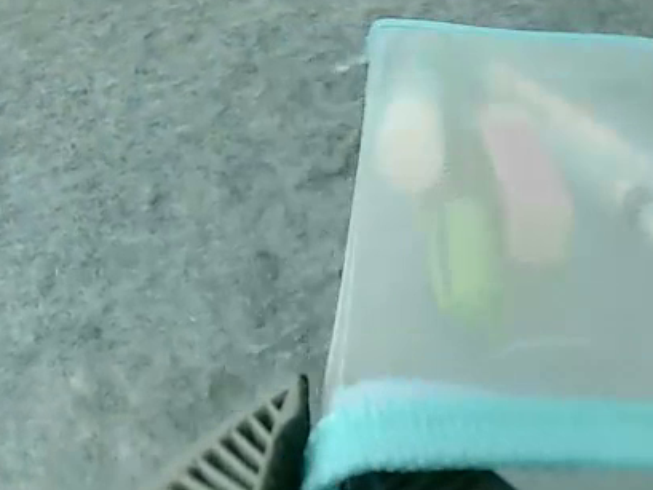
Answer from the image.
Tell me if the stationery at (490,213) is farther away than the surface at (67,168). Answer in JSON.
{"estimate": false}

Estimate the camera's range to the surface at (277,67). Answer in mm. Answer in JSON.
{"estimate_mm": 296}

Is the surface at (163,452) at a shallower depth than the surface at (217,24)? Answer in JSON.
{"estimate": true}

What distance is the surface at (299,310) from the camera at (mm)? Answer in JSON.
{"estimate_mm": 231}

